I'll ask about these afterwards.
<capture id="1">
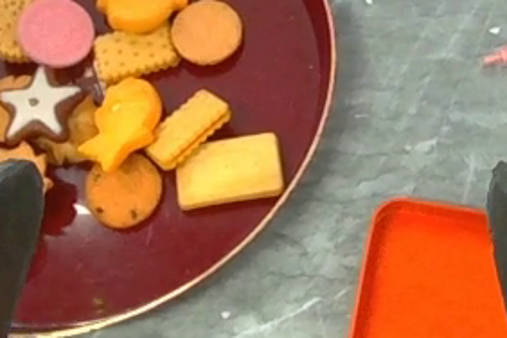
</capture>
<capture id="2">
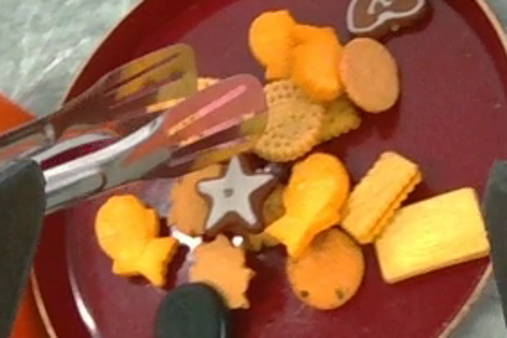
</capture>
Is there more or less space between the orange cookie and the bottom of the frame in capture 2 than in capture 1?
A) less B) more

A

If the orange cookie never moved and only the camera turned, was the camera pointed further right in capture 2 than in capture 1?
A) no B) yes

A

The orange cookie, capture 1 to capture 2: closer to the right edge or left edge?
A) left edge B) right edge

B

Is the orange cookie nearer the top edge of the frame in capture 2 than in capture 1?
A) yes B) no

B

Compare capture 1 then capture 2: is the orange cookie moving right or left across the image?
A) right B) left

A

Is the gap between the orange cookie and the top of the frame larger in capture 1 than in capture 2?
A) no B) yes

A

